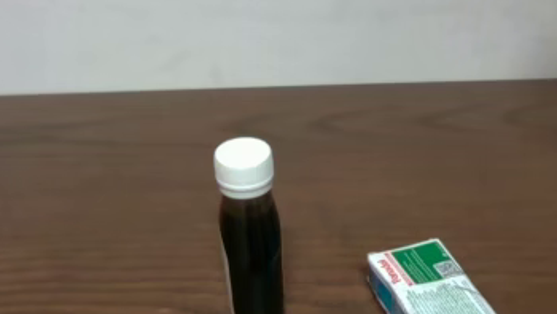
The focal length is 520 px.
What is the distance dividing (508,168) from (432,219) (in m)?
0.109

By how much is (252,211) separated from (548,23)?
0.483m

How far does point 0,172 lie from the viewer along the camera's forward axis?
0.486m

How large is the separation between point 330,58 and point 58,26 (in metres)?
0.296

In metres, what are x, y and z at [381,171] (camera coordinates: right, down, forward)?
(0.092, 0.013, 0.451)

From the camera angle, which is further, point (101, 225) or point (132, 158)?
point (132, 158)

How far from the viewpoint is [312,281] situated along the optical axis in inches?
13.48

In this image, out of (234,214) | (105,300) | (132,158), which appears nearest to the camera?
(234,214)

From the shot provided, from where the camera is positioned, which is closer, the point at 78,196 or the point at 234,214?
the point at 234,214

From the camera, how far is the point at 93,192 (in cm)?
45.2

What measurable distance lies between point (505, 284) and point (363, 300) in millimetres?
96

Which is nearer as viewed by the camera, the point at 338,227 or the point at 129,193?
the point at 338,227

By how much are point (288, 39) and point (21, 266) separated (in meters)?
0.351

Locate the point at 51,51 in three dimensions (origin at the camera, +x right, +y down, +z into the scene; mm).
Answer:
(-246, -115, 605)

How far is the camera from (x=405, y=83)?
61.4 cm

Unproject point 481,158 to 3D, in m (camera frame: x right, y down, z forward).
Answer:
(0.188, 0.001, 0.459)

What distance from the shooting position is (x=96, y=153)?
0.508 m

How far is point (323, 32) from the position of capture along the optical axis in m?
0.585

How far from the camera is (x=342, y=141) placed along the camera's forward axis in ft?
1.647

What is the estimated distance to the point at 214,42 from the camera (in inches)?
23.39

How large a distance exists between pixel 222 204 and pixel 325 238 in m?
0.127

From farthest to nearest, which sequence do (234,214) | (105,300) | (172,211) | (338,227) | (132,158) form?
1. (132,158)
2. (172,211)
3. (338,227)
4. (105,300)
5. (234,214)

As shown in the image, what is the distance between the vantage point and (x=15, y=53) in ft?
1.990
